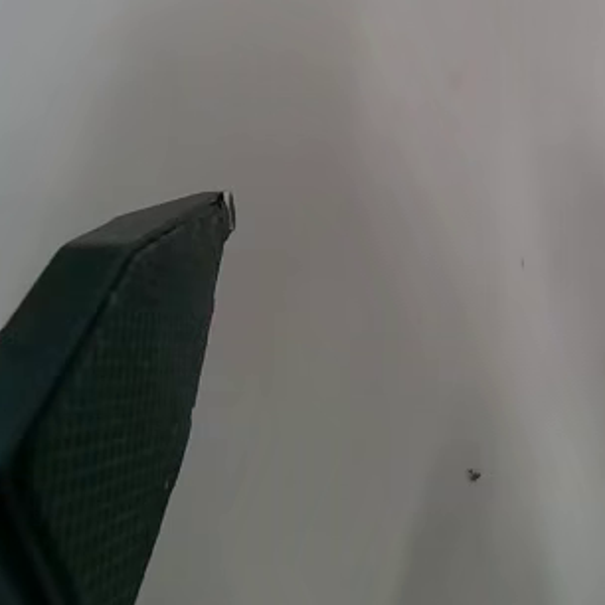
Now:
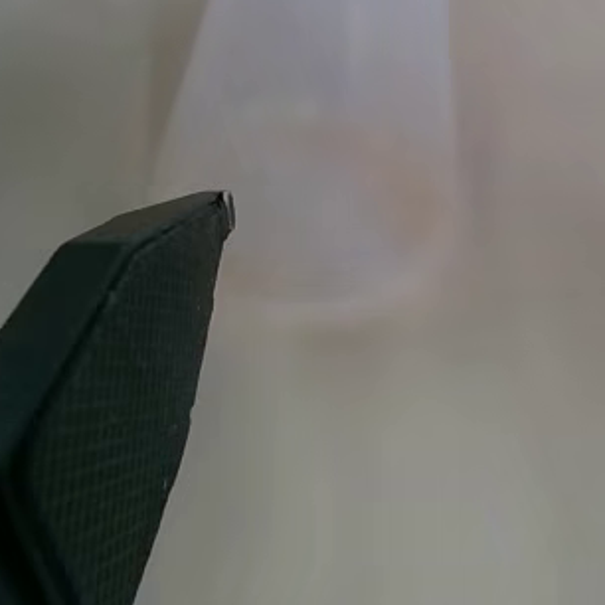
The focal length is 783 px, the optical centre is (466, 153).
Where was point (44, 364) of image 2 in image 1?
on the gripper
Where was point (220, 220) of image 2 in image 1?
on the gripper
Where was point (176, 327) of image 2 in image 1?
on the gripper
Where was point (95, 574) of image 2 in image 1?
on the gripper
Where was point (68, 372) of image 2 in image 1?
on the gripper
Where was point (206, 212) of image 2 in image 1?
on the gripper
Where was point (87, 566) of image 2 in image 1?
on the gripper
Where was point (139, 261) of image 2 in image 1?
on the gripper
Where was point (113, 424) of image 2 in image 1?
on the gripper
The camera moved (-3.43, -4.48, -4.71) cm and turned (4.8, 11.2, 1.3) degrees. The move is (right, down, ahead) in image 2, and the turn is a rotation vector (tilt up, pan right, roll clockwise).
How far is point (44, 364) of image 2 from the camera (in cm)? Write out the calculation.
Same point in image 1: it moves with the camera, so can't triangulate
Estimated depth ≈ 5.9 cm
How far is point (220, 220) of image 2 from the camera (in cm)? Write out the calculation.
Same point in image 1: it moves with the camera, so can't triangulate
Estimated depth ≈ 10.1 cm
